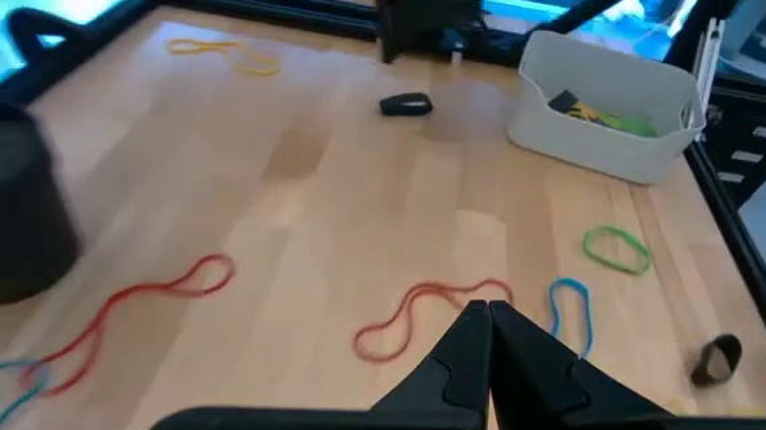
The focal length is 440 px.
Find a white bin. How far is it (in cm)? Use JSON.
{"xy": [625, 85], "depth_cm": 53.5}
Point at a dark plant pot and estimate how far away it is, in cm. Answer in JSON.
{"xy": [40, 245], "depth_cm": 28.1}
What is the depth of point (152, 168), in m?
0.393
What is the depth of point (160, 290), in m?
0.316
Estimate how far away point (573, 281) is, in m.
0.379
